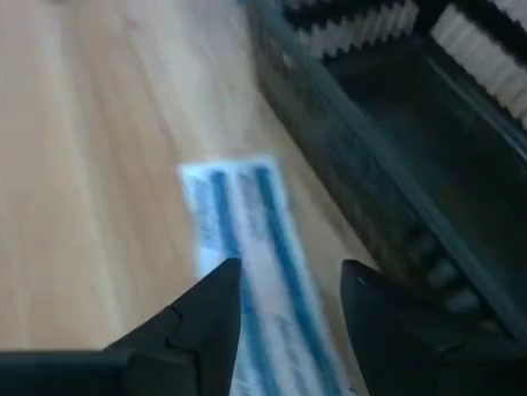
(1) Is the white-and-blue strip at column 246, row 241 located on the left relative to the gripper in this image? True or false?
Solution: true
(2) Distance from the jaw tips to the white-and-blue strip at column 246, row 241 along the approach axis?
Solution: about 0.016 metres
